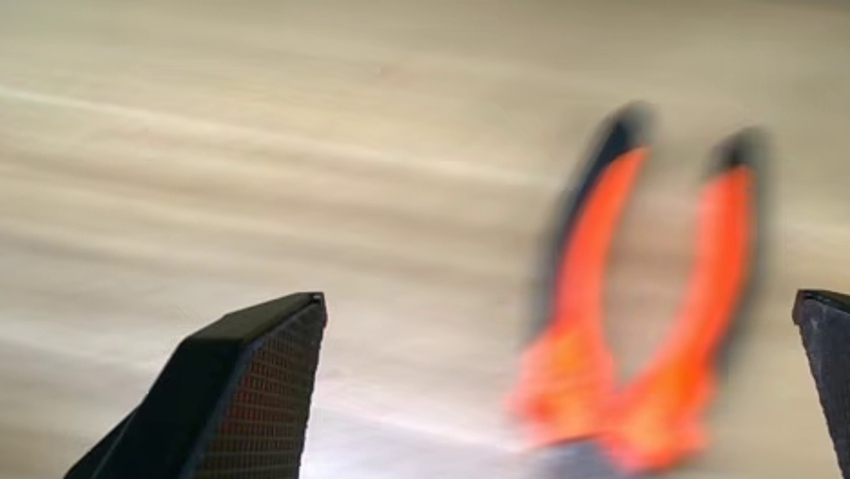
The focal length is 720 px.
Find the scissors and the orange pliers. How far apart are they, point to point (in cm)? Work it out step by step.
Scissors: at (602, 434), depth ≈ 18.3 cm
Orange pliers: at (647, 420), depth ≈ 18.4 cm
Gap in the image plane ≈ 1.2 cm
Depth gap = 18.4 - 18.3 = 0.1 cm
Total distance = sqrt(gap in the image plane^2 + depth gap^2) = sqrt(1.2^2 + 0.1^2) = 1.2 cm
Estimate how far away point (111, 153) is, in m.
0.233
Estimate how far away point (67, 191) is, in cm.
22.7
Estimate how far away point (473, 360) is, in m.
0.199
